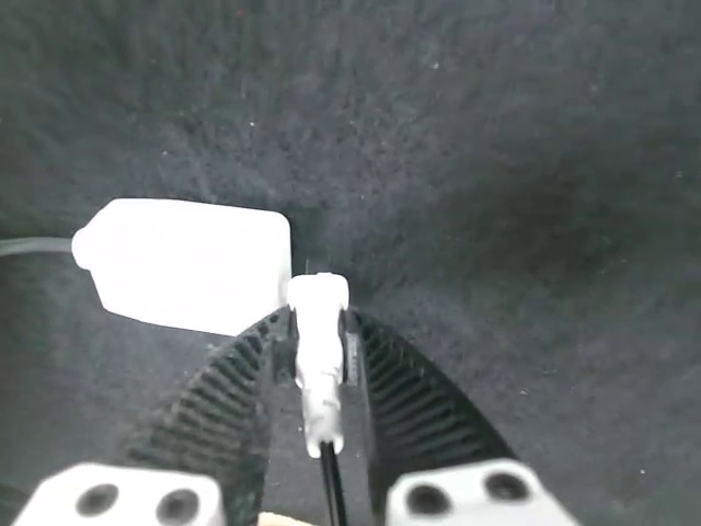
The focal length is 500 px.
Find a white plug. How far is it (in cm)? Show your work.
Position in the image: (203, 267)
Endpoints: (73, 252), (291, 278)
Size in pixels = sqrt((291 - 73)^2 + (278 - 252)^2) = 220 px
Physical size ≈ 5.5 cm
Depth = focal length * physical size / size in pixels = 500 * 5.5 / 220 = 12.5 cm
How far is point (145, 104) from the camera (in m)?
0.11
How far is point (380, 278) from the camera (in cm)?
13.8
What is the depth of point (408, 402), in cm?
9.6
